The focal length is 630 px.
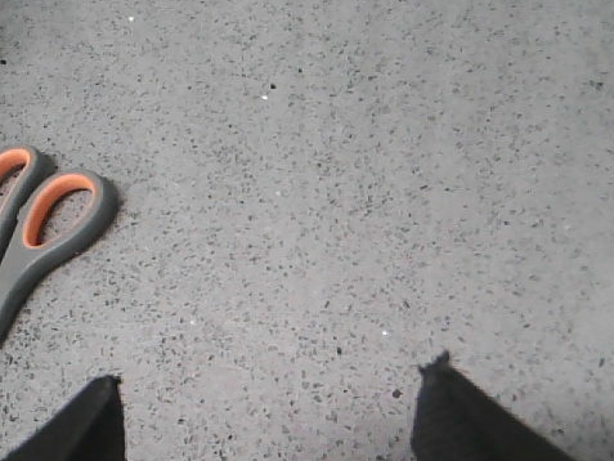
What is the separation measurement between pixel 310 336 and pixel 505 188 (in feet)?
0.357

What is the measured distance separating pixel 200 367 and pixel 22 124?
187 mm

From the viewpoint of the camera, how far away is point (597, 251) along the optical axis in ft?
0.859

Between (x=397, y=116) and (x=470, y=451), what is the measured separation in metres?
0.243

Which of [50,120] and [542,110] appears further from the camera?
[50,120]

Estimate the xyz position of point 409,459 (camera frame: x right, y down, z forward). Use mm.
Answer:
(37, 82, 226)

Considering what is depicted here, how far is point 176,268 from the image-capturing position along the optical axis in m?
0.282

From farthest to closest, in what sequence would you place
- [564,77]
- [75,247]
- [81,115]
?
[81,115] → [564,77] → [75,247]

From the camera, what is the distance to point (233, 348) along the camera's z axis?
10.13 inches

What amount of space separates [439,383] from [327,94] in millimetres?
245

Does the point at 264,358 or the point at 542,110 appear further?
the point at 542,110

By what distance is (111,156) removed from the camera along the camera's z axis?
0.325 m

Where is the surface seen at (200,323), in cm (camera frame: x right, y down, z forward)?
(-4.5, 4.0, 26.5)

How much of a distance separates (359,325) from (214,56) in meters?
0.186

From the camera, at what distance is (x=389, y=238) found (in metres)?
0.277

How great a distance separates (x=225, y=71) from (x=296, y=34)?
0.046 metres

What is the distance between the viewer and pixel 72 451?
84 mm

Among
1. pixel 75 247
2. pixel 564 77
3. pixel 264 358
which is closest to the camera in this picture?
pixel 264 358

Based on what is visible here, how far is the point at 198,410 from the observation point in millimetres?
245

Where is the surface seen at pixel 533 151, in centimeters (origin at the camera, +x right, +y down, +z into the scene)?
(10.2, -3.6, 29.4)

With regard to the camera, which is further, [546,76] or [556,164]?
[546,76]

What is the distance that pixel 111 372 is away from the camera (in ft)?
0.847

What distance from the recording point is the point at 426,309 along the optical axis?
25.7 cm
